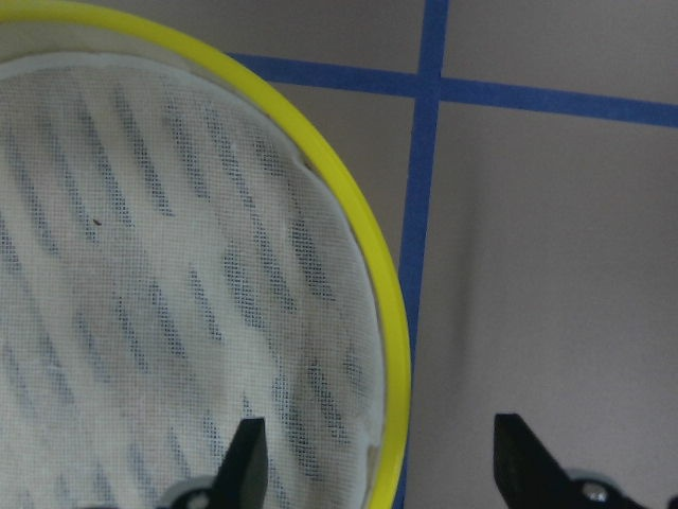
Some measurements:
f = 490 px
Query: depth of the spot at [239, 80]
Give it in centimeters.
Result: About 16.4 centimeters
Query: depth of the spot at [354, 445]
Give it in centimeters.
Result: About 18.3 centimeters
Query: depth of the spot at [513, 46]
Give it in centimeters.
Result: About 20.3 centimeters
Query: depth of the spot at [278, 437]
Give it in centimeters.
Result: About 18.5 centimeters
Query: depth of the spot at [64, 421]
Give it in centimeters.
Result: About 18.3 centimeters
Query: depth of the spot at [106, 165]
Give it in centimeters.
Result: About 18.3 centimeters
